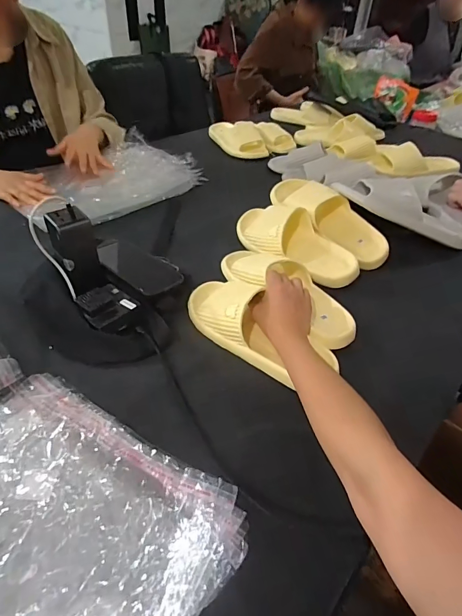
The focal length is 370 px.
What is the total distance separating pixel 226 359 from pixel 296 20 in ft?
6.216

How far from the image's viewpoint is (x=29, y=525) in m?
0.342

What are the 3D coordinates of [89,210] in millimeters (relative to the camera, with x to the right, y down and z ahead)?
(-286, -197, 750)

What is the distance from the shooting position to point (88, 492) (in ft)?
1.185

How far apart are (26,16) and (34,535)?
3.893 feet

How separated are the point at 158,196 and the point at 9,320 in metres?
0.425

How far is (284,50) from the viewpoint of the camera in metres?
1.767

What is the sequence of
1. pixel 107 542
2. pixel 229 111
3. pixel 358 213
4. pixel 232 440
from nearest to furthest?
pixel 107 542 < pixel 232 440 < pixel 358 213 < pixel 229 111

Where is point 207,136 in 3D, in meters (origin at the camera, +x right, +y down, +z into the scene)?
(-0.075, -0.553, 1.201)

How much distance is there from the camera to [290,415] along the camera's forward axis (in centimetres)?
42.7

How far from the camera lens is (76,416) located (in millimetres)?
413

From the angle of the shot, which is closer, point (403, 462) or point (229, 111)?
point (403, 462)

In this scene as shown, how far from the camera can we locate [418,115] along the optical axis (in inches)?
58.50

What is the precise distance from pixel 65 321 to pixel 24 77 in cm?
85.7

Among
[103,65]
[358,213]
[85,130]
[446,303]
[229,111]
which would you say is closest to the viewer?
[446,303]

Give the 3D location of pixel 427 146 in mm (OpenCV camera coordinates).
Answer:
(765, -630, 1450)

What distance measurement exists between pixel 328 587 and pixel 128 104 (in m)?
1.745

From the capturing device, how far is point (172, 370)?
19.36 inches

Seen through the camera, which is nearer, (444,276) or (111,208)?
(444,276)

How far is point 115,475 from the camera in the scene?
373mm

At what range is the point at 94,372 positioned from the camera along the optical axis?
0.480 m

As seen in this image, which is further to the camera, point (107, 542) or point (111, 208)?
point (111, 208)

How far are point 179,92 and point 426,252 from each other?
1390 mm
